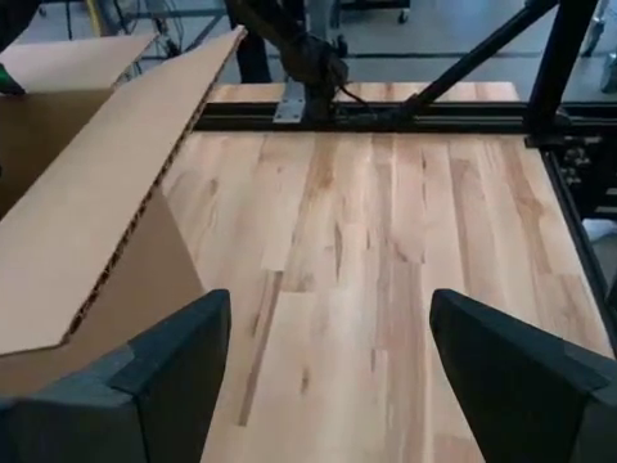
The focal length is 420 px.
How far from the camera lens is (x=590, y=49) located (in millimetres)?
2467

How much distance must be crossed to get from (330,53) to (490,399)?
0.685 m

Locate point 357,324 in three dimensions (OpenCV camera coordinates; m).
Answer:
(0.057, 0.109, 0.485)

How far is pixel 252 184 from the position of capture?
2.222 ft

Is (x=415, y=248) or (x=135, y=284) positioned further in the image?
(x=415, y=248)

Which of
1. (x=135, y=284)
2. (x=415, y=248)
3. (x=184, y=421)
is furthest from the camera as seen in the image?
(x=415, y=248)

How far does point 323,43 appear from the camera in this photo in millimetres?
676

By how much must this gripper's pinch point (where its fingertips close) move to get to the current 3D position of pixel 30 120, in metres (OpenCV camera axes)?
(-0.241, -0.113, 0.231)

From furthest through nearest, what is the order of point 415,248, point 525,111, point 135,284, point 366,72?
1. point 366,72
2. point 525,111
3. point 415,248
4. point 135,284

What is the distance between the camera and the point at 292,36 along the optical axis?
1.993ft

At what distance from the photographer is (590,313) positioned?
0.475m

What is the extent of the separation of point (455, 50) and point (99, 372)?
9.774 ft

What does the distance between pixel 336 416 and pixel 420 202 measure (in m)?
0.337

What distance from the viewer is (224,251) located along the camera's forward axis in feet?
1.898

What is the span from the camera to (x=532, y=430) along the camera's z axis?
0.229 feet

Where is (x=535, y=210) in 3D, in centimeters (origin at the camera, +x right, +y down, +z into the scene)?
(32.1, -3.0, 59.5)

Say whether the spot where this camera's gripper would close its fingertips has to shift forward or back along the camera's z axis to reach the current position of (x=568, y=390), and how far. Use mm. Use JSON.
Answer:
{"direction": "back", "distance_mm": 48}

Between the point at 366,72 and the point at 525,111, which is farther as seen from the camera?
the point at 366,72

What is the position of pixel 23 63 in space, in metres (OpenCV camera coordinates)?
(-0.255, -0.150, 0.365)

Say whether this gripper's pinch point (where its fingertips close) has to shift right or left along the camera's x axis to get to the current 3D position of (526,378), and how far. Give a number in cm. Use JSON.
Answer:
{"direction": "right", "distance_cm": 2.9}

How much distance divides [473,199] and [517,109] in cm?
24.7

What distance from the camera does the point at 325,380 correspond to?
1.448ft

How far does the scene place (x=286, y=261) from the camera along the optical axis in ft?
1.831

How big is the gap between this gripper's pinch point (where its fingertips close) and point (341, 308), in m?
0.400

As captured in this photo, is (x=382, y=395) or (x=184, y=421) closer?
(x=184, y=421)

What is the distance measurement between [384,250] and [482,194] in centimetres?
18.6

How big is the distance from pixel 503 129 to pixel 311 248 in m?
0.415
